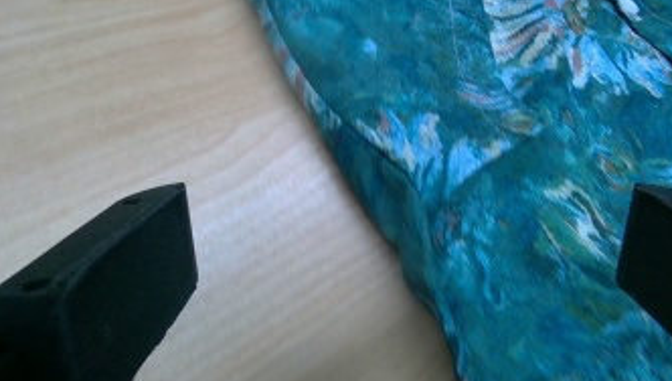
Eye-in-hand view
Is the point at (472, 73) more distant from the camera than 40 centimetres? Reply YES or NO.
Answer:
NO
